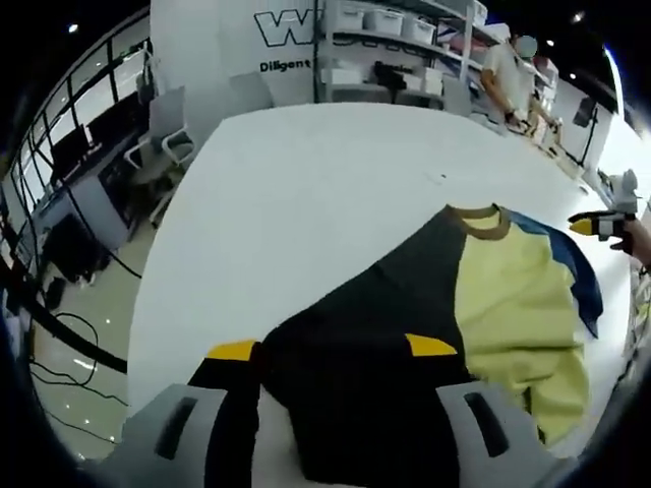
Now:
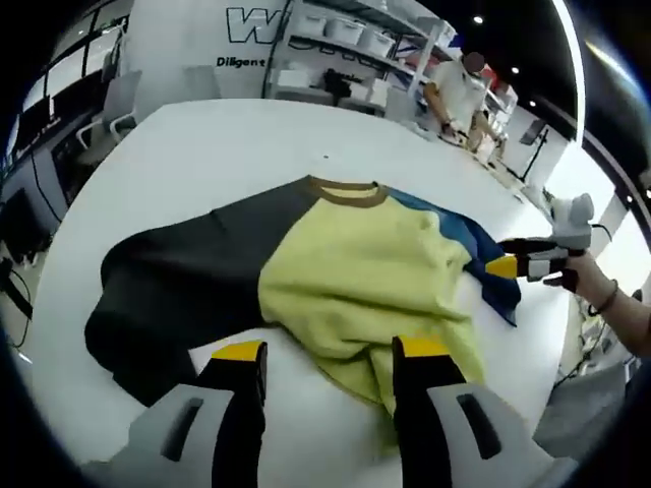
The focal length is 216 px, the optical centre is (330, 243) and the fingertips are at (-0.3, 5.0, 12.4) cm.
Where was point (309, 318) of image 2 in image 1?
[507, 370]
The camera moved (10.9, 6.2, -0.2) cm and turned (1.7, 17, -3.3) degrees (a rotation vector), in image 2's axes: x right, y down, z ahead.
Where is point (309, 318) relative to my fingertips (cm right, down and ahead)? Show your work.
Same point in image 1: (507, 370)
Lens distortion: too large to triangulate
Depth ≈ 13.9 cm
Right of the camera ≈ -1.4 cm
Down from the camera ≈ 5.1 cm
From the fingertips = (right, down, depth) - fingertips = (-1.4, 5.1, 13.9) - (-0.3, 5.0, 12.4) = (-1.1, 0.1, 1.5) cm
If I closed now, would that point be between the fingertips? maybe
